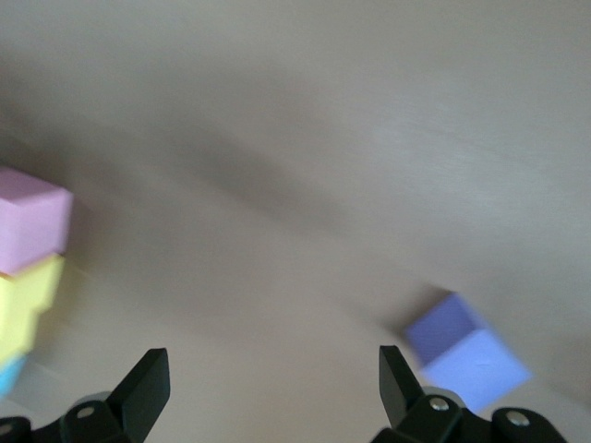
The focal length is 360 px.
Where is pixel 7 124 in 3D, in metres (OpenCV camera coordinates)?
(-0.257, -0.088, 0.314)

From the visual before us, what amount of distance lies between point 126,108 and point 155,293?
0.175m

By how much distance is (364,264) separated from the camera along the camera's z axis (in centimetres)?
32.4

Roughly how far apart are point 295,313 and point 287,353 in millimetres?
46

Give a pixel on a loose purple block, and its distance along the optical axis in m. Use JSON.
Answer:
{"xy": [462, 346], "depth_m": 0.275}

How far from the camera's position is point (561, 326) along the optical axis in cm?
32.4

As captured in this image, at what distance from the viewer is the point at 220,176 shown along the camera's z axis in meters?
0.313

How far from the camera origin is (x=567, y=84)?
26.8 cm

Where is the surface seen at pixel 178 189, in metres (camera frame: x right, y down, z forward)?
(-0.106, -0.030, 0.319)

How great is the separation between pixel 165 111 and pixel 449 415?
294 millimetres

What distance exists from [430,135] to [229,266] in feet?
0.690

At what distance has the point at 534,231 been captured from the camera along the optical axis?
301mm

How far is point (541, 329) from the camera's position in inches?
12.86

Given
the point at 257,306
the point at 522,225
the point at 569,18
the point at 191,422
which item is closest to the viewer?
the point at 569,18

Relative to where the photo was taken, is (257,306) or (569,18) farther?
(257,306)

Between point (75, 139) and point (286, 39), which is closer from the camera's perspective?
point (286, 39)

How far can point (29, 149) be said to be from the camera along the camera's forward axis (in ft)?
1.047

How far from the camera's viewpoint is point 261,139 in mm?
301
